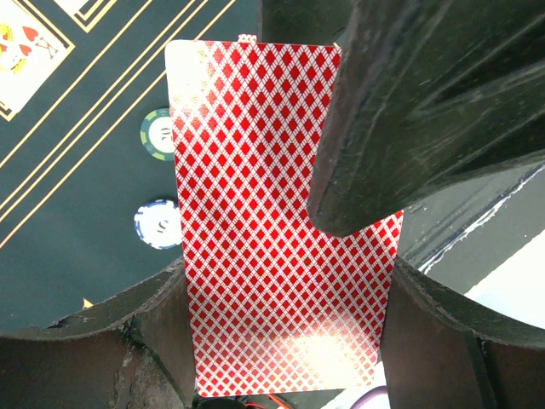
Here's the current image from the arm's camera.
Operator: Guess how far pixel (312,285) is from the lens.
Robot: 4.4 in
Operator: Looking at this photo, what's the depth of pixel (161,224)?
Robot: 11.9 in
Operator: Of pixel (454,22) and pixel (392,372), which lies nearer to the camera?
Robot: Pixel (454,22)
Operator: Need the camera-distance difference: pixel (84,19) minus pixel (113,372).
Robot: 8.3 in
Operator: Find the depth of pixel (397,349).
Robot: 4.2 in
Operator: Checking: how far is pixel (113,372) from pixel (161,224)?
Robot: 9.8 in
